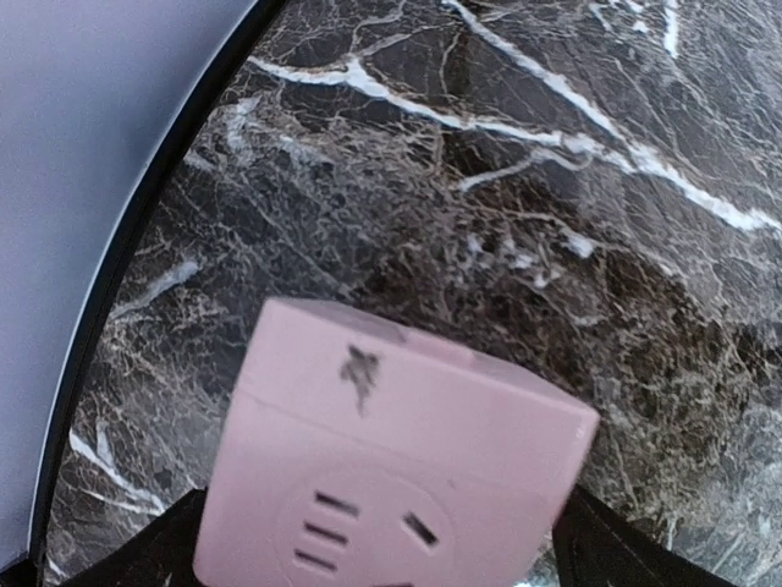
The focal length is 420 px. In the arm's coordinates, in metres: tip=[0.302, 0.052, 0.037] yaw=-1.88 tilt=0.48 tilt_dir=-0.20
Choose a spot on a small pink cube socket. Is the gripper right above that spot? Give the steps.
Small pink cube socket: pixel (392, 455)
Where the gripper would land: (395, 478)
Error right in the image: about 0.003 m
Error up in the image: about 0.028 m
Image right, in the arm's axes = (cos(yaw), sin(yaw)) = (cos(-1.88), sin(-1.88)) = (-0.304, -0.953)
Image up, in the arm's axes = (-sin(yaw), cos(yaw)) = (0.953, -0.304)
Move = error right * image right + error up * image up = 0.003 * (-0.304, -0.953) + 0.028 * (0.953, -0.304) = (0.026, -0.011) m
New position = tip + move = (0.302, 0.052) + (0.026, -0.011) = (0.328, 0.041) m
Distance to move = sqrt(0.026^2 + (-0.011)^2) = 0.028 m
Lined up (within 0.02 m)? 0.028 >= 0.02, so no
